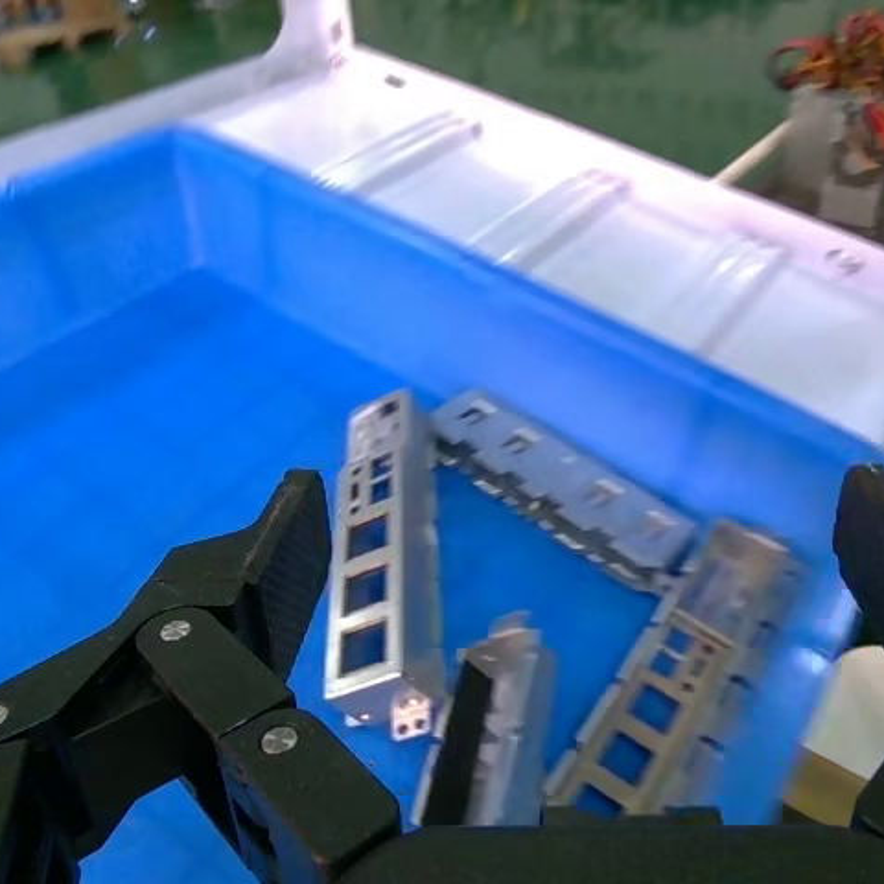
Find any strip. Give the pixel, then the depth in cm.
[485, 739], 22.9 cm
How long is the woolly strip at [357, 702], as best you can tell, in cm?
No woolly strip in this image.
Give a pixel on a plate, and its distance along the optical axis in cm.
[564, 487], 31.0 cm
